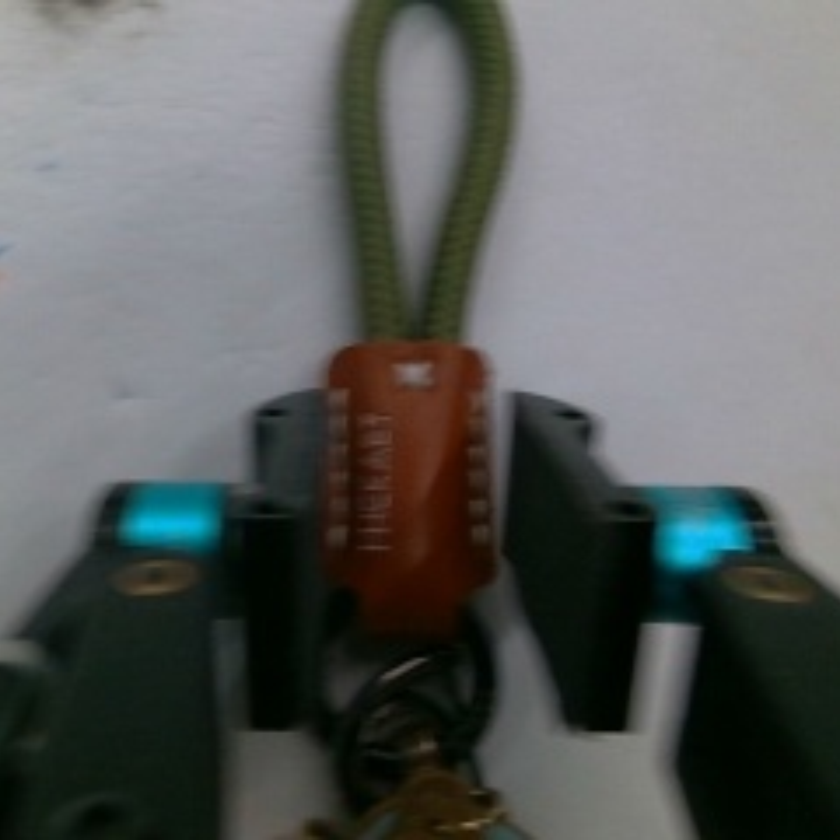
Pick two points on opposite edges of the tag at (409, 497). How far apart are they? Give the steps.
Physical span ≈ 3.5 cm
Endpoints: (409, 344), (409, 635)
Span in the image = 635 − 344 = 291 px
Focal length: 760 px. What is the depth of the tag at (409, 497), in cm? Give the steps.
Depth = focal length × physical span / span in the image = 760 × 3.5 / 291 = 9.1 cm
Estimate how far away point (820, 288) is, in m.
0.128
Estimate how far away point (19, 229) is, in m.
0.116
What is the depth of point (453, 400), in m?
0.093
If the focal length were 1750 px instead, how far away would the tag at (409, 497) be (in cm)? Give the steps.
Depth = focal length × physical span / span in the image = 1750 × 3.5 / 291 = 21.0 cm
